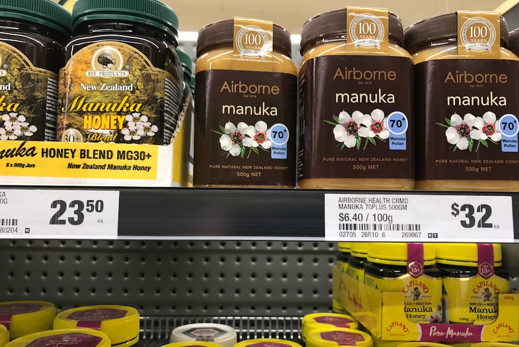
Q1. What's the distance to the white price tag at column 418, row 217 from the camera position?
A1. 38.8 cm.

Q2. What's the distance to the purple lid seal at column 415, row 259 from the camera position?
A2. 50.7 cm.

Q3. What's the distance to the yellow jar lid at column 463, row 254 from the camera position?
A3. 50.8 cm.

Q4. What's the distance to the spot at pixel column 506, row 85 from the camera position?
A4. 43.3 cm.

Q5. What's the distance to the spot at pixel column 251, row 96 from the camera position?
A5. 43.7 cm.

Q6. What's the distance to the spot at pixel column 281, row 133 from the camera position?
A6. 43.7 cm.

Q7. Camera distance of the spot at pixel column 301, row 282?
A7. 63.9 cm.

